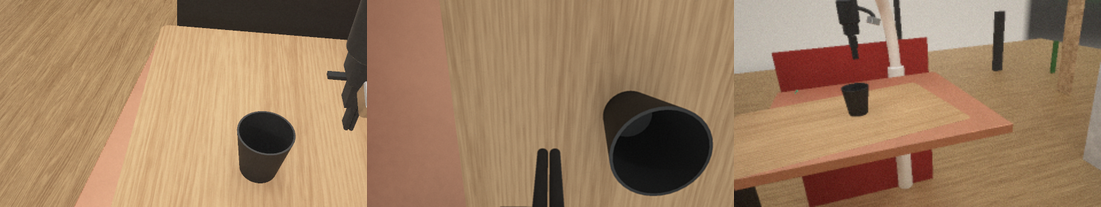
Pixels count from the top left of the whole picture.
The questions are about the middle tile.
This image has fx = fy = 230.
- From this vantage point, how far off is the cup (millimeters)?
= 269
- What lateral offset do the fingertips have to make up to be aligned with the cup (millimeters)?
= 122 right
